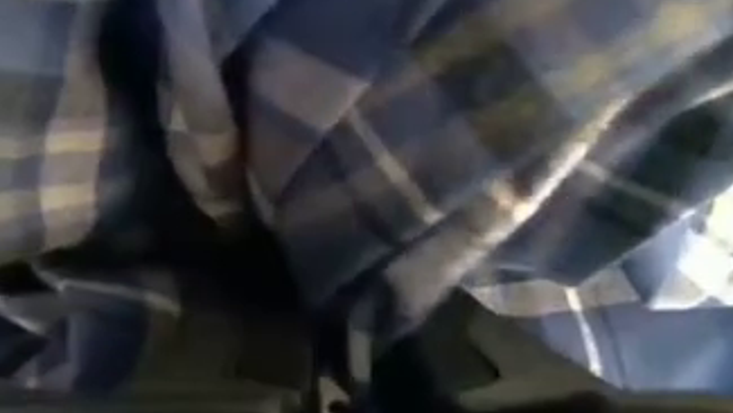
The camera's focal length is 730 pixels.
Estimate the camera's range to the plaid shirt at pixel (267, 215).
Answer: ~85 millimeters.
Quick one: depth of point (402, 299)?
Answer: ~79 millimeters.
How far from the camera would you say point (438, 283) is?
Answer: ~79 millimeters.
i need the depth for point (377, 242)
Answer: ~80 millimeters.
From this vantage point, how far off is point (278, 247)?
Answer: ~89 millimeters.
